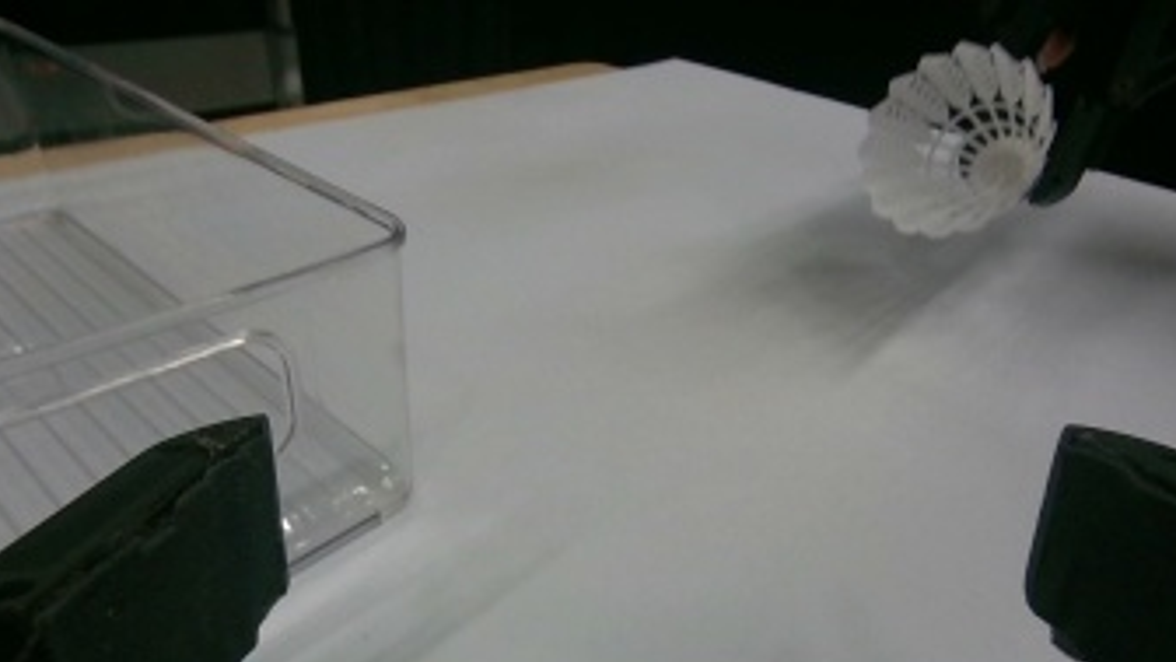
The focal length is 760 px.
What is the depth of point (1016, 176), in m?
0.276
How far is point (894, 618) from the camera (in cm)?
19.2
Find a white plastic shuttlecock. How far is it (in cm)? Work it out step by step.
Position in the image: (957, 138)
Endpoints: (890, 96), (1027, 187)
Size in the image = sqrt((1027 - 890)^2 + (187 - 96)^2) = 164 px
Real size: about 6.2 cm
Depth = focal length * real size / size in the image = 760 * 6.2 / 164 = 28.7 cm
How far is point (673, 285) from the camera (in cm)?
33.1
